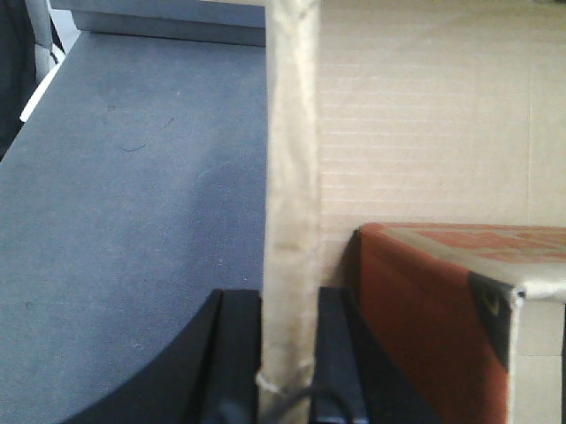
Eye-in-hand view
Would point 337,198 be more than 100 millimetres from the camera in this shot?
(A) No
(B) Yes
(B) Yes
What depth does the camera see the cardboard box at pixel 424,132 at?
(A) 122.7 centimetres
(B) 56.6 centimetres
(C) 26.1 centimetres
(C) 26.1 centimetres
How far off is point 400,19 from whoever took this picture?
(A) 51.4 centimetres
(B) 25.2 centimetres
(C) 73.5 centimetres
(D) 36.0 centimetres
(B) 25.2 centimetres
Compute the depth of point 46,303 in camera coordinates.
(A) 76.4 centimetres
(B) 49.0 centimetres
(B) 49.0 centimetres
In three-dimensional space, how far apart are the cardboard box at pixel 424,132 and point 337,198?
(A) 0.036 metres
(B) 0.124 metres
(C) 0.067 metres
(C) 0.067 metres
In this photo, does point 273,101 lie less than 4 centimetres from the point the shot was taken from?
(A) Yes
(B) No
(B) No
